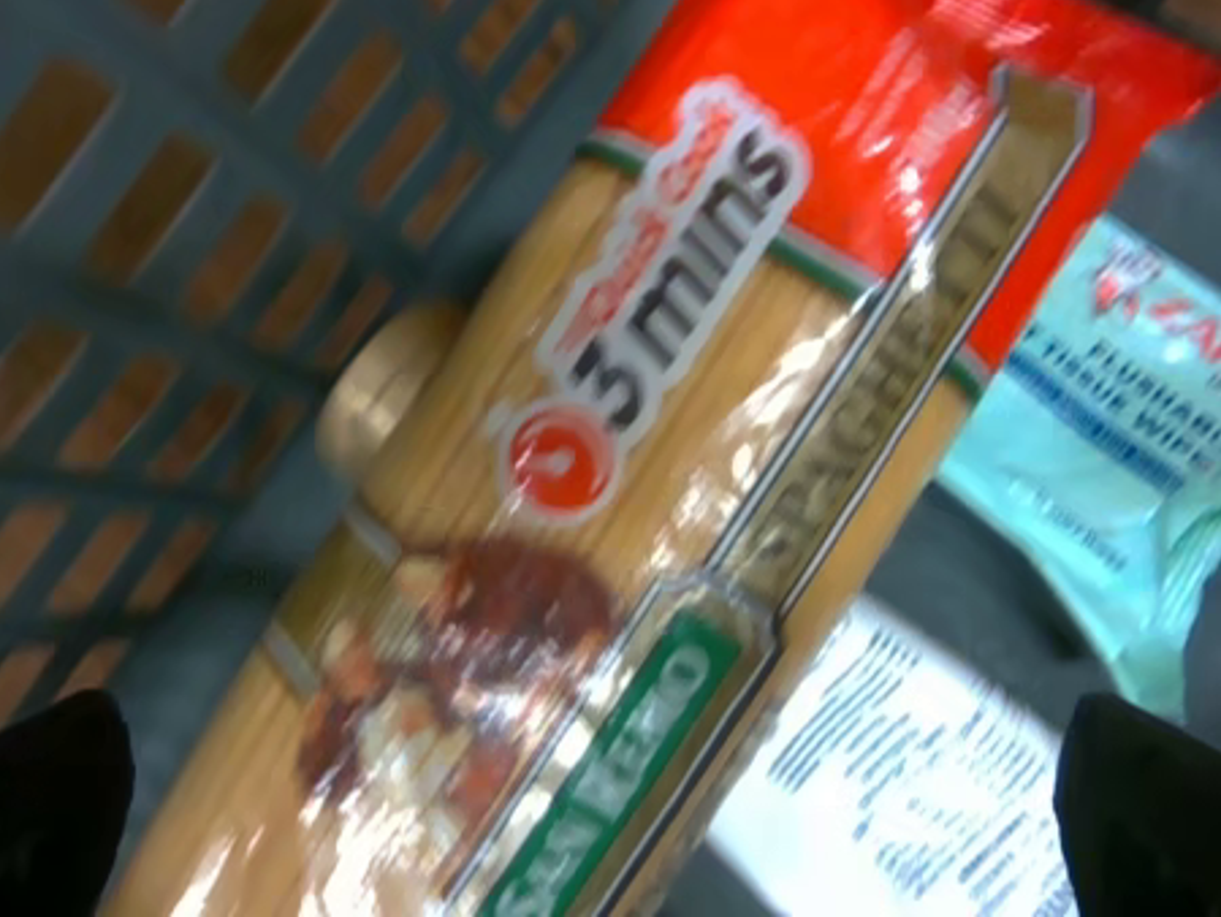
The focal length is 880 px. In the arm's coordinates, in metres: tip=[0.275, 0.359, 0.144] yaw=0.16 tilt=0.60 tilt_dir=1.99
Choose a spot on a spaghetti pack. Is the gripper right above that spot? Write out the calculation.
Spaghetti pack: at (630, 486)
Going straight down, the gripper lands at: (621, 676)
Error right in the picture ≈ 0.001 m
Error up in the picture ≈ 0.030 m
Picture right, in the arm's axes = (cos(yaw), sin(yaw)) = (cos(0.16), sin(0.16)) = (0.987, 0.159)
Picture up, in the arm's axes = (-sin(yaw), cos(yaw)) = (-0.159, 0.987)
Move = error right × picture right + error up × picture up = 0.001 × (0.987, 0.159) + 0.030 × (-0.159, 0.987) = (-0.004, 0.030) m
New position = tip + move = (0.275, 0.359) + (-0.004, 0.030) = (0.271, 0.389) m
Distance to move = √((-0.004)² + 0.030²) = 0.030 m
Lined up (within 0.02 m)? 0.030 ≥ 0.02, so no
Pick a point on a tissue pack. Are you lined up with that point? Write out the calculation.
Tissue pack: at (1173, 457)
Going straight down, the gripper lands at: (621, 676)
Error right in the picture ≈ 0.104 m
Error up in the picture ≈ 0.039 m
Picture right, in the arm's axes = (cos(yaw), sin(yaw)) = (cos(0.16), sin(0.16)) = (0.987, 0.159)
Picture up, in the arm's axes = (-sin(yaw), cos(yaw)) = (-0.159, 0.987)
Move = error right × picture right + error up × picture up = 0.104 × (0.987, 0.159) + 0.039 × (-0.159, 0.987) = (0.096, 0.055) m
New position = tip + move = (0.275, 0.359) + (0.096, 0.055) = (0.371, 0.414) m
Distance to move = √(0.096² + 0.055²) = 0.111 m
Lined up (within 0.02 m)? 0.111 ≥ 0.02, so no
